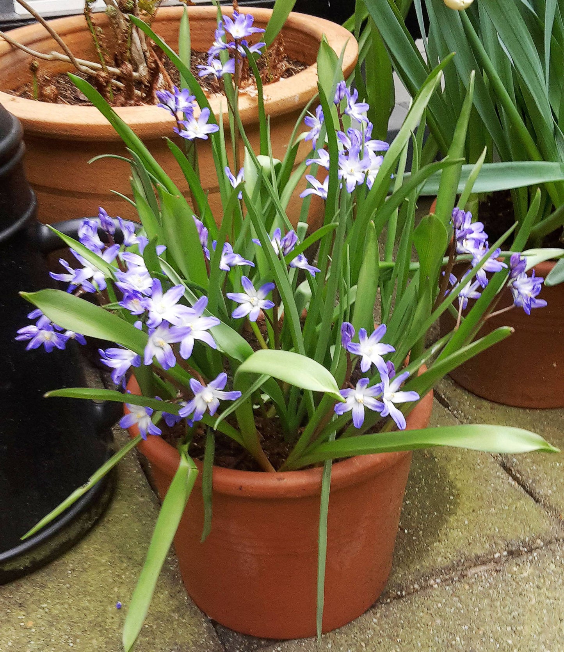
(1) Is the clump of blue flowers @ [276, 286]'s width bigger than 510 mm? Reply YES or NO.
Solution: NO
